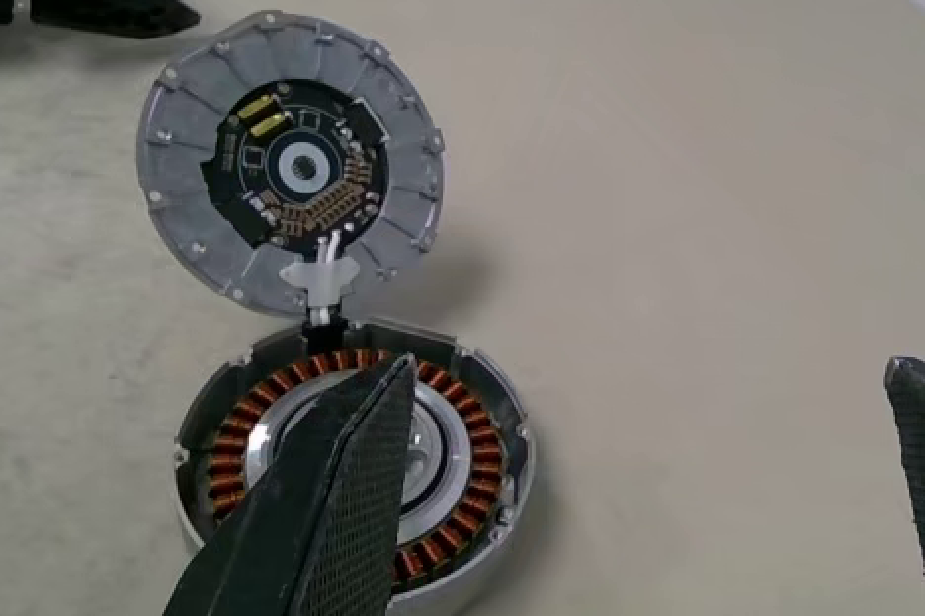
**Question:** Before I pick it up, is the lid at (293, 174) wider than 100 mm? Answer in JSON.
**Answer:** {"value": false}

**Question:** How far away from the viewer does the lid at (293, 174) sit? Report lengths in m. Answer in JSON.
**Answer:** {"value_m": 0.224}

